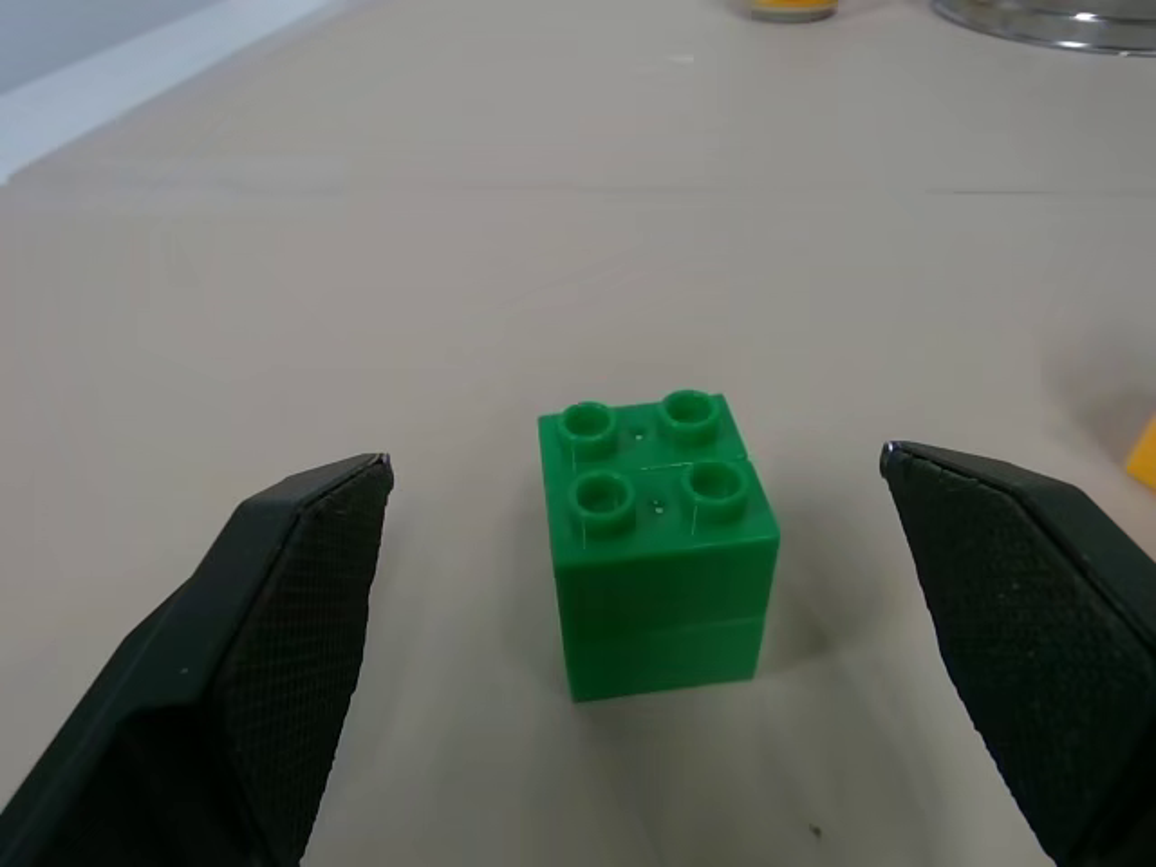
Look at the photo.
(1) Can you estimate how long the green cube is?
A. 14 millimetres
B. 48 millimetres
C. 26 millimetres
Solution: B
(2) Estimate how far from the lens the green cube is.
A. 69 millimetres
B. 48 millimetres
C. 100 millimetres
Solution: C
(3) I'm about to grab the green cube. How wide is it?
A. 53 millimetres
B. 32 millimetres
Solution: B
